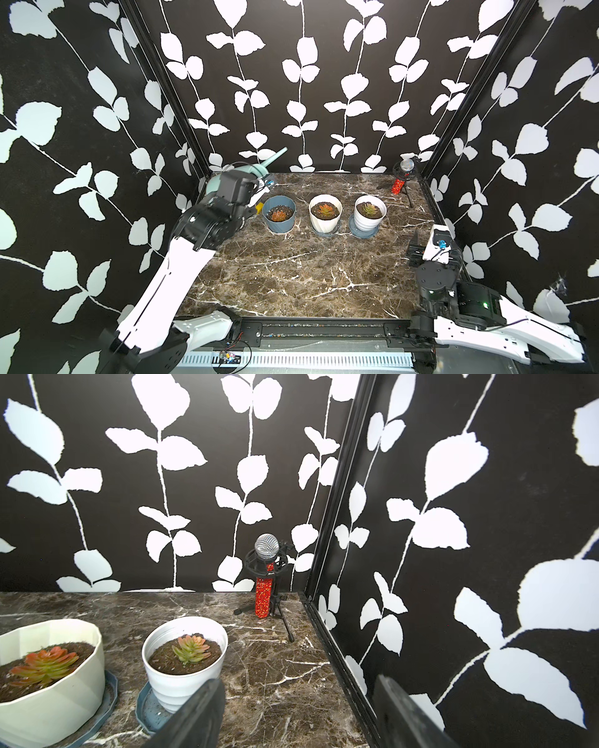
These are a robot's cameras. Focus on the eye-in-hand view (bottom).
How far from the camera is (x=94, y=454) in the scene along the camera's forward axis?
1.536ft

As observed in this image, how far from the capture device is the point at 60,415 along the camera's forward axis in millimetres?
424

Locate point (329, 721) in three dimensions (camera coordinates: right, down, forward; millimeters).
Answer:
(64, 290, 420)

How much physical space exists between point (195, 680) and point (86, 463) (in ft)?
1.695

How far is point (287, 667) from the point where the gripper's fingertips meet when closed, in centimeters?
44.8

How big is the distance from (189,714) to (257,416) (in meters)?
0.605

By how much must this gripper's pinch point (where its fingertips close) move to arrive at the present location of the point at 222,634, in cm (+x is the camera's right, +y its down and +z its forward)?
(-14.2, 7.0, 30.6)

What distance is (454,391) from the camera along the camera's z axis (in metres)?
0.359

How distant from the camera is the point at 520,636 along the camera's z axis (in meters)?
0.275

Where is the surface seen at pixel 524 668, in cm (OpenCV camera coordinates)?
(29.5, 12.4, 27.1)

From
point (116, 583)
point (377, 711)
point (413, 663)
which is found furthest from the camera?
point (116, 583)

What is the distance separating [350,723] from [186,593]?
55.0 cm

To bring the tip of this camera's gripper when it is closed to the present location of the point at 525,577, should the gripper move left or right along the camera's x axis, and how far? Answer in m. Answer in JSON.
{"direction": "right", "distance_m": 0.297}

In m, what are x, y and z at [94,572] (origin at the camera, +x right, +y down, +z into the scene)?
(-0.562, 0.014, 0.582)

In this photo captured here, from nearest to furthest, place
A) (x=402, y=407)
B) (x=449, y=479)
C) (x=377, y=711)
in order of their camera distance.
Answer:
(x=377, y=711)
(x=449, y=479)
(x=402, y=407)

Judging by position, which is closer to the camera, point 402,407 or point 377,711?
point 377,711

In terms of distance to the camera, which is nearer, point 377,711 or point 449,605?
point 377,711

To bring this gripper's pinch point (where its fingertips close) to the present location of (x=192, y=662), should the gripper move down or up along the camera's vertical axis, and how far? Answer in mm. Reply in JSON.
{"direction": "down", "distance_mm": 106}

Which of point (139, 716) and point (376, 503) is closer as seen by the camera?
point (139, 716)

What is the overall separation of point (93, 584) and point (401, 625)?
821 millimetres

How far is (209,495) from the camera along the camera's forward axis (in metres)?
0.577

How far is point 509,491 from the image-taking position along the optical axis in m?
0.288

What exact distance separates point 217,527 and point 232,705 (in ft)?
1.422

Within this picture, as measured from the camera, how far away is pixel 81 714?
12.16 inches

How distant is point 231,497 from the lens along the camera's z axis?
1.956 feet

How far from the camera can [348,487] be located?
2.085 ft

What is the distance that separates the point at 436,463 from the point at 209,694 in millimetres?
475
